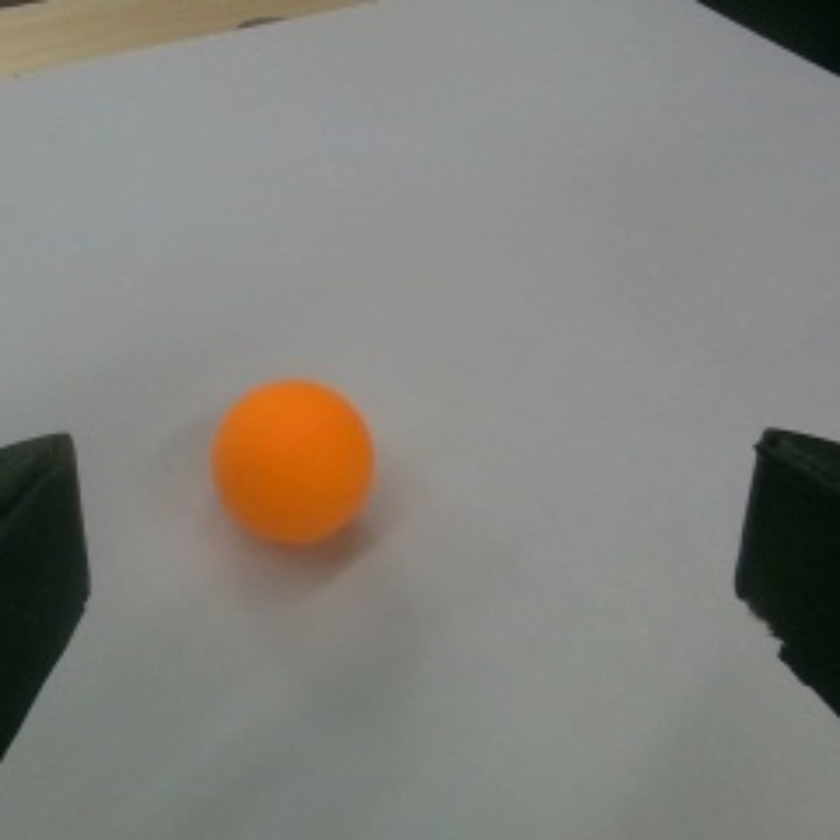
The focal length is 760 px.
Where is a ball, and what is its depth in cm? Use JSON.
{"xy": [292, 460], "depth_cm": 17.3}
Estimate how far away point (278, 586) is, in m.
0.190
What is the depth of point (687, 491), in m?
0.228
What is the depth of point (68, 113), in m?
0.302
